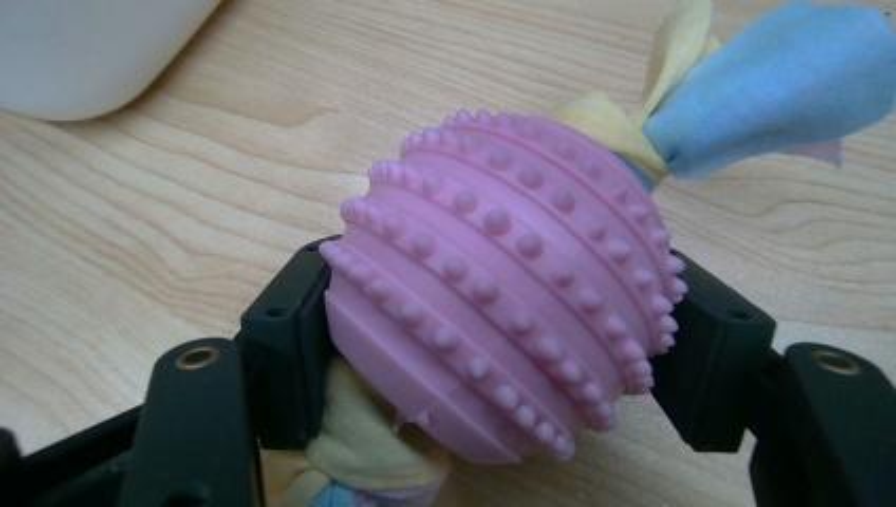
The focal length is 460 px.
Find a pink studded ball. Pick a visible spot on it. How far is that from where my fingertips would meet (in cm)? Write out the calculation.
Where the fingertips would meet: at (483, 280), depth: about 11.2 cm
Pink studded ball: at (506, 290), depth: about 5.9 cm
Ahead = object depth - fingertip depth = 5.9 - 11.2 = -5.3 cm
Right of the fingertips: about -0.1 cm
Down from the fingertips: about -0.2 cm
Total distance = sqrt(ahead^2 + right^2 + down^2) = sqrt((-5.3)^2 + (-0.1)^2 + (-0.2)^2) = 5.3 cm
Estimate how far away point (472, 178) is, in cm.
6.5
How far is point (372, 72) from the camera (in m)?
0.169
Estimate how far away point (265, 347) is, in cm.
6.9
